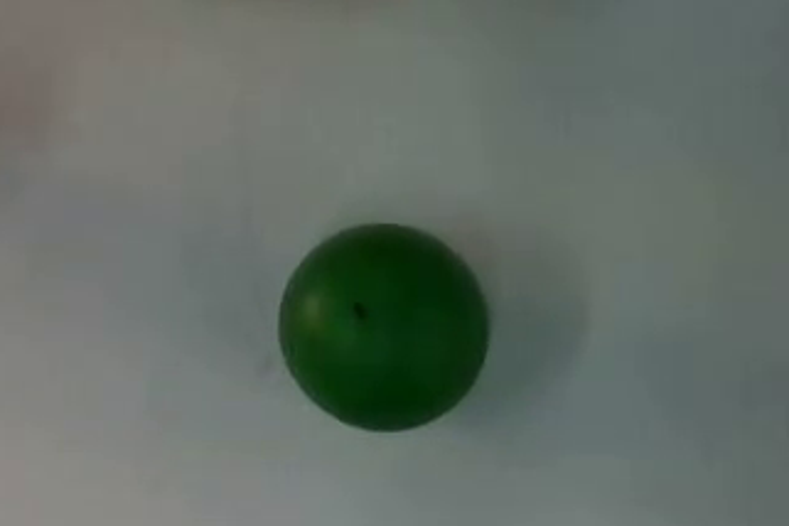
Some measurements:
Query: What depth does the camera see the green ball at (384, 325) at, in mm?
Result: Looks like 307 millimeters.
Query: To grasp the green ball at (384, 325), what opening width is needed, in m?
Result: That'd be about 0.045 meters.
